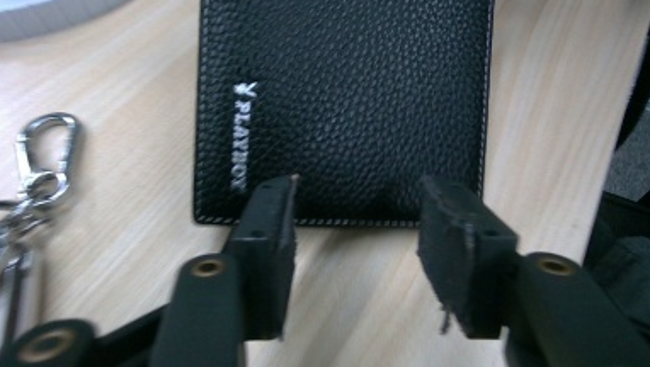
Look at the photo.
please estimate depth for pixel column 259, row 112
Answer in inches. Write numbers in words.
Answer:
Five inches
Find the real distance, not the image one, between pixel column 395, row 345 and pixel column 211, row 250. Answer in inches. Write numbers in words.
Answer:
Three inches
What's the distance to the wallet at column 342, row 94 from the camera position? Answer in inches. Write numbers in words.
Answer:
Five inches
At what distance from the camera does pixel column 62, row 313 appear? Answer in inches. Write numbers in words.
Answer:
Five inches
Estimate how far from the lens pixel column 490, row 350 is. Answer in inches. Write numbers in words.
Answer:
Five inches
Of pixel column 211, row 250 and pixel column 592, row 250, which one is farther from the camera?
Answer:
Pixel column 592, row 250
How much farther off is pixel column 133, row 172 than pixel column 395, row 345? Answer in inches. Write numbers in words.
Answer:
One inch
